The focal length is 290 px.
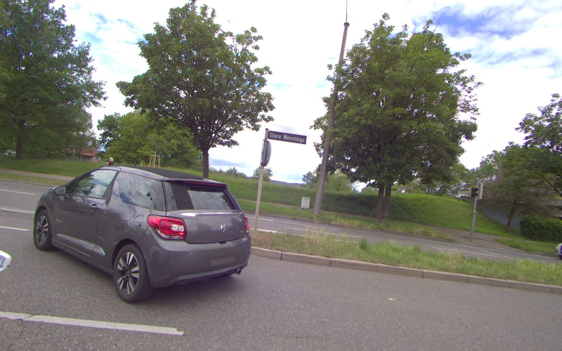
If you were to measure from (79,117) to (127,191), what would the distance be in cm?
2427

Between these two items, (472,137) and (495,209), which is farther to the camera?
(495,209)

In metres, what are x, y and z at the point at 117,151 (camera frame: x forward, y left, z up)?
(49.23, 28.12, 5.29)

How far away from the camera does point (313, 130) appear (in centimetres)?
1840

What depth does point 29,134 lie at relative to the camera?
68.5 feet

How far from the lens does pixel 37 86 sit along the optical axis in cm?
2067

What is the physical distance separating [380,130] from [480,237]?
10.7 meters

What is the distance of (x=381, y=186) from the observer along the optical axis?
642 inches

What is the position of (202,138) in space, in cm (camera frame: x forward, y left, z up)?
(1505, 417, 225)

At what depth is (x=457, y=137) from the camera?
2073 centimetres

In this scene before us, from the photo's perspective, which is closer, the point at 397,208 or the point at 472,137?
the point at 472,137

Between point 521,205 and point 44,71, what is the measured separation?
127 feet

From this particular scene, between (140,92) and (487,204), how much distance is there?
28.9 m

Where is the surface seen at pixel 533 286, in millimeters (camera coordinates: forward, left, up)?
(6243, -5422, -2148)

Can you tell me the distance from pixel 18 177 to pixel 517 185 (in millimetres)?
30684

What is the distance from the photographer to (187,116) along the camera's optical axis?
1532 cm

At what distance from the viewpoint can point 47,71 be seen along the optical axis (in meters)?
20.9

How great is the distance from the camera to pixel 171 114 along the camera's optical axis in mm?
15751

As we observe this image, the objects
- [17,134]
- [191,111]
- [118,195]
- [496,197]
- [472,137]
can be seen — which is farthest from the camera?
[496,197]

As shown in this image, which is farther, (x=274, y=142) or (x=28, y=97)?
(x=28, y=97)

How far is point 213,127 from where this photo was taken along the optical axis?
612 inches

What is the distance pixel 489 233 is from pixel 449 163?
294 inches

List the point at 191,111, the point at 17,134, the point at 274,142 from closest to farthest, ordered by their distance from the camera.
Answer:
the point at 274,142, the point at 191,111, the point at 17,134
